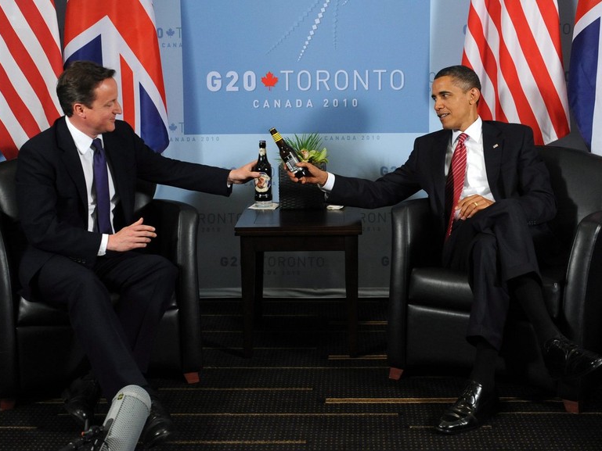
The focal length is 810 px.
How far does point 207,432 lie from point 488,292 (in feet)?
3.55

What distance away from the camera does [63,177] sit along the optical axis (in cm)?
297

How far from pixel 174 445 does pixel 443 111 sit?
170 centimetres

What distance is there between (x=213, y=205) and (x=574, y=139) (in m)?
1.94

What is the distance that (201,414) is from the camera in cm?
290

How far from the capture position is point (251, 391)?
10.2ft

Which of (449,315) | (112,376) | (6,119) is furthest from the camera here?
(6,119)

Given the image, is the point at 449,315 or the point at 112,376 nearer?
the point at 112,376

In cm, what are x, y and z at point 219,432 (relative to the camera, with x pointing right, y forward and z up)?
(-28, 274, -70)

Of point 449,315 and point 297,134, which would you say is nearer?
point 449,315

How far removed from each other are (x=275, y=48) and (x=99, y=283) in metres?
1.92

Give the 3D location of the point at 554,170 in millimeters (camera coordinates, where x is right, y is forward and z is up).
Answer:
(1047, 3341, 226)

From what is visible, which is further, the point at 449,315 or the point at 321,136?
the point at 321,136

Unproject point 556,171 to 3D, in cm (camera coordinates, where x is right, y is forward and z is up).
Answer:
(105, 333, 22)

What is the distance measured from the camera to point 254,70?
4238 mm

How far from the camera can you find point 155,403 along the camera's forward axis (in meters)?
2.61

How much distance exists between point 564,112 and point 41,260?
2504 millimetres

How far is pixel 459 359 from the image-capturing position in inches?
121

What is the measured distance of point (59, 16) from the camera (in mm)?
4285

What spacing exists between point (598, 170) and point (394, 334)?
1.05 metres

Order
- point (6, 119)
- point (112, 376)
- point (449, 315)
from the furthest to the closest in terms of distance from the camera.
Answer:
point (6, 119) → point (449, 315) → point (112, 376)

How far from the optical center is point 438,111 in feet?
11.0

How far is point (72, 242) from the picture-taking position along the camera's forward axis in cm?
288
